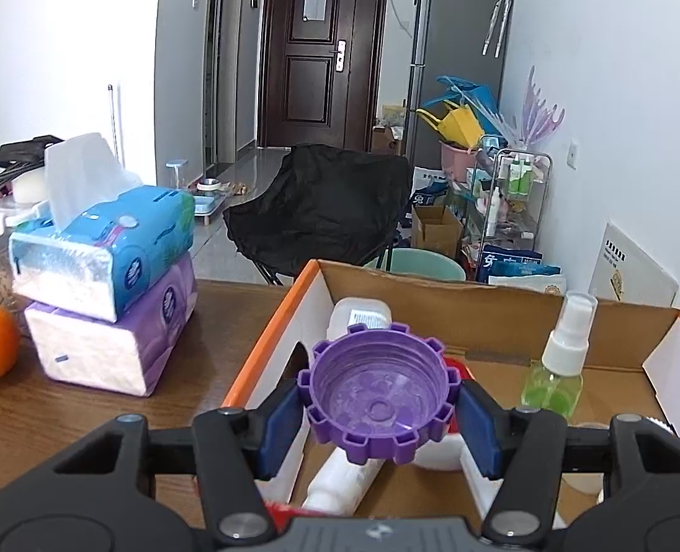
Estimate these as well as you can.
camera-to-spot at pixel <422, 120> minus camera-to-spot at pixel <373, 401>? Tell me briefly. About 2.487 metres further away.
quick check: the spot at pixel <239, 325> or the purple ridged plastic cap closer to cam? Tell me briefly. The purple ridged plastic cap, I think.
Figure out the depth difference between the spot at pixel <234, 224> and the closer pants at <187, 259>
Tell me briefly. This photo doesn't show any pants.
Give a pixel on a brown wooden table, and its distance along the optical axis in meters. <74, 421>, 0.278 metres
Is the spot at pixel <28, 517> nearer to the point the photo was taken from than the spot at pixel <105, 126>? Yes
